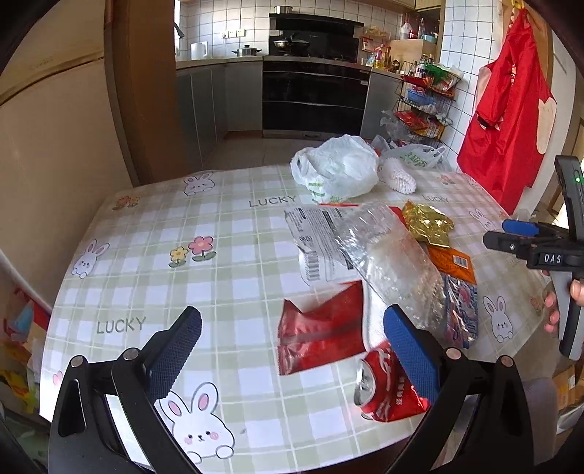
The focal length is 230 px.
what is distance of pixel (457, 119) to the camera
(Unit: inches) 40.6
Estimate the real-world distance between pixel (164, 408) and the red can at (386, 386). (Unit: inches) 9.2
Tell me how far into the scene the red can at (386, 386) sits, measured from the camera. (Unit: inches) 6.3
Let me know the depth of pixel (448, 277). (Unit: inches) 10.5
Between pixel (164, 408) and pixel (424, 225), which is at greater depth? pixel (424, 225)
I need to know if pixel (279, 419) is closer than 3.2 inches to the camera. Reply YES or NO. NO
how far apart pixel (424, 225) and pixel (448, 277)
(Unit: inches) 5.5
